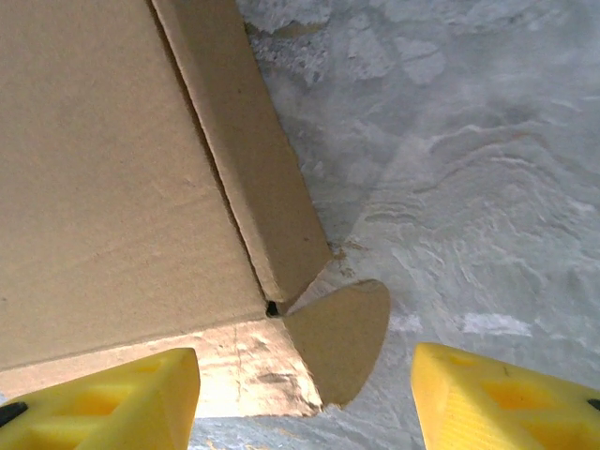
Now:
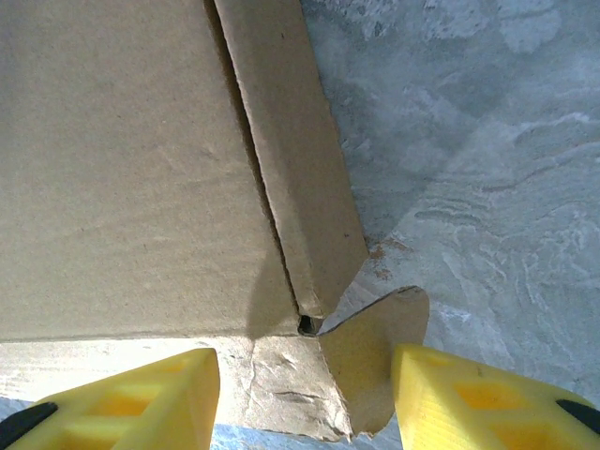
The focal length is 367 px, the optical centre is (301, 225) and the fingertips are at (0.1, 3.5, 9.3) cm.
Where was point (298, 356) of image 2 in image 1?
[270, 337]
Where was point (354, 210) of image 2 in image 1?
[316, 220]
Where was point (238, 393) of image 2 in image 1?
[230, 381]
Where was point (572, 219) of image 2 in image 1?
[484, 208]
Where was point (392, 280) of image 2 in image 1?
[355, 277]
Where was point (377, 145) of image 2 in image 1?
[328, 166]
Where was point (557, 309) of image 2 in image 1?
[488, 286]
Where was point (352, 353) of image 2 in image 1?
[315, 334]
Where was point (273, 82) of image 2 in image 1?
[230, 125]
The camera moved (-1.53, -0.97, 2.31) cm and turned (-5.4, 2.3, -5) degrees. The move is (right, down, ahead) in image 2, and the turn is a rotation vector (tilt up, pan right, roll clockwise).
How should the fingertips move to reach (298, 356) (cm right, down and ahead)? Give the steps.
Same point in image 1: (270, 337)
Lens distortion: small
Without the rotation = (270, 337) rotated by (5.4, -2.3, 5) degrees = (248, 297)
Shift in y = 297 - 356 = -59 px
Pixels from centre = 297 - 225 = 72 px
Depth = (focal length * move down - pixels from centre * move ahead) / shift = (367 * (-0.97) - 72 * 2.31) / (-59) = (-355.99 - 166.32) / (-59) = -522.31 / (-59) = 8.9 cm
Right of the camera = (x - centre x) * depth / focal length = (298 - 301) * 8.9 / 367 = -0.1 cm
Down from the camera = (y - centre y) * depth / focal length = (356 - 225) * 8.9 / 367 = 3.2 cm
Offset = (right, down, depth) - fingertips = (-0.1, 3.2, 8.9) - (0.1, 3.5, 9.3) = (-0.2, -0.3, -0.4) cm
If I closed now, would that point be between the fingertips? yes
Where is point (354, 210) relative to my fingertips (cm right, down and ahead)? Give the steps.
Same point in image 1: (316, 220)
Lens distortion: small
Without the rotation = (316, 220) rotated by (5.4, -2.3, 5) degrees = (303, 186)
Shift in x = 303 - 354 = -51 px
Pixels from centre = 303 - 301 = 2 px
Depth = (focal length * move right - pixels from centre * move ahead) / shift = (367 * (-1.53) - 2 * 2.31) / (-51) = (-561.51 - 4.62) / (-51) = -566.13 / (-51) = 11.1 cm
Right of the camera = (x - centre x) * depth / focal length = (354 - 301) * 11.1 / 367 = 1.6 cm
Down from the camera = (y - centre y) * depth / focal length = (210 - 225) * 11.1 / 367 = -0.5 cm
Offset = (right, down, depth) - fingertips = (1.6, -0.5, 11.1) - (0.1, 3.5, 9.3) = (1.5, -4.0, 1.8) cm
If I closed now, would that point be between the fingertips? no
